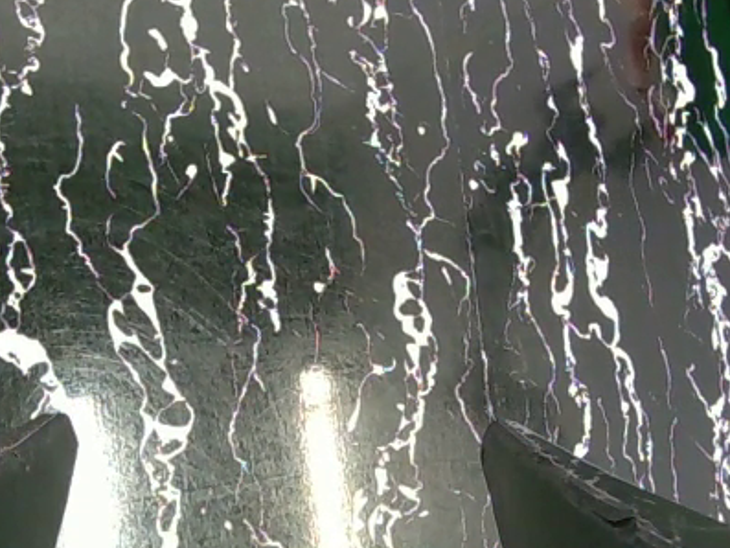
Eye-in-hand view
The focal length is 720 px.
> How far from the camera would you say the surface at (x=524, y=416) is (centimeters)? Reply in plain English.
From the viewpoint of this photo, the surface at (x=524, y=416) is 45.8 cm away.
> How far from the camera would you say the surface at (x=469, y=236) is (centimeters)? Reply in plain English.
From the viewpoint of this photo, the surface at (x=469, y=236) is 45.7 cm away.
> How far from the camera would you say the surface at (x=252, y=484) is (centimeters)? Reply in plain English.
From the viewpoint of this photo, the surface at (x=252, y=484) is 34.4 cm away.
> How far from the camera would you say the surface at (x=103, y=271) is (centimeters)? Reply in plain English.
From the viewpoint of this photo, the surface at (x=103, y=271) is 32.2 cm away.
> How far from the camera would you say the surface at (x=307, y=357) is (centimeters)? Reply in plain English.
From the viewpoint of this photo, the surface at (x=307, y=357) is 37.6 cm away.
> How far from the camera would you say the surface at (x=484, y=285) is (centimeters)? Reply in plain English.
From the viewpoint of this photo, the surface at (x=484, y=285) is 45.7 cm away.
